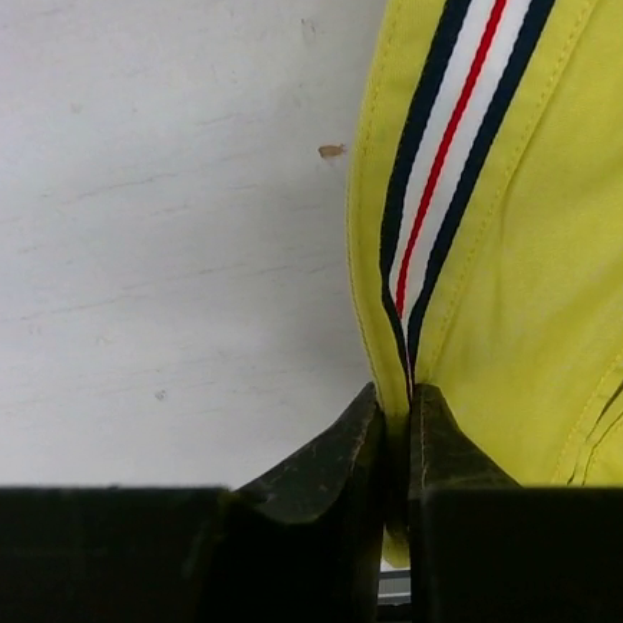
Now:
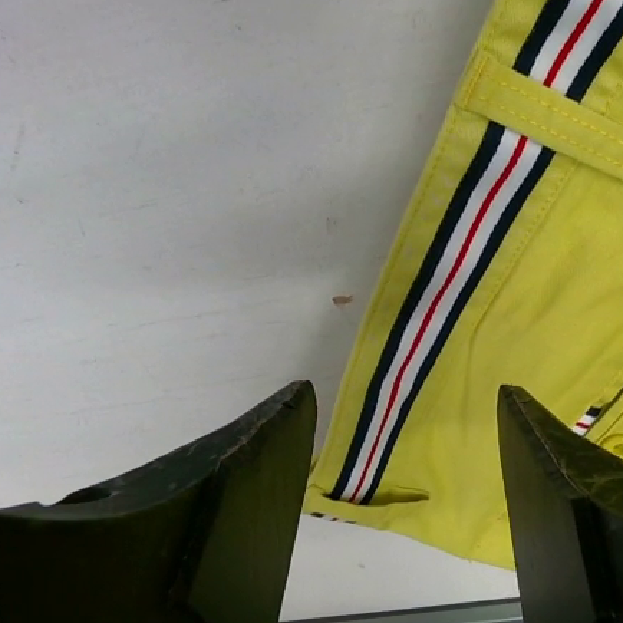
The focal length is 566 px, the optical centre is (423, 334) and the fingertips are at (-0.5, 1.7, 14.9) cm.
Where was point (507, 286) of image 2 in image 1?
[555, 104]
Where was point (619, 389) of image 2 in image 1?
out of view
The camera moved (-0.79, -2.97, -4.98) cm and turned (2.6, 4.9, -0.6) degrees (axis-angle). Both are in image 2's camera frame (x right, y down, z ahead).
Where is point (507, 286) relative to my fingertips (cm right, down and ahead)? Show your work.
Match in image 1: (555, 104)
Lens distortion: small
With the camera's turn undone = (555, 104) rotated by (-2.6, -4.9, 0.6) degrees = (505, 138)
Parallax in y = 138 - 286 = -148 px
Pixels from centre = 138 - 334 = -196 px
Depth = (focal length * move down - pixels from centre * move ahead) / parallax = (566 * (-2.97) - (-196) * (-4.98)) / (-148) = (-1681.02 - 976.08) / (-148) = -2657.1 / (-148) = 18.0 cm
Right of the camera = (x - centre x) * depth / focal length = (507 - 423) * 18.0 / 566 = 2.7 cm
Down from the camera = (y - centre y) * depth / focal length = (286 - 334) * 18.0 / 566 = -1.5 cm
From the fingertips = (right, down, depth) - fingertips = (2.7, -1.5, 18.0) - (-0.5, 1.7, 14.9) = (3.2, -3.2, 3.1) cm
Is that point where the fingertips would close? no
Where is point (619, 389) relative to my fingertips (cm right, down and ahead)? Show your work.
Match in image 1: out of view, so can't triangulate
Depth: about 20.8 cm
Right of the camera = (x - centre x) * depth / focal length = (619 - 423) * 20.8 / 566 = 7.2 cm
Down from the camera = (y - centre y) * depth / focal length = (389 - 334) * 20.8 / 566 = 2.0 cm
From the fingertips = (right, down, depth) - fingertips = (7.2, 2.0, 20.8) - (-0.5, 1.7, 14.9) = (7.7, 0.3, 5.9) cm
Is that point where the fingertips would close? no
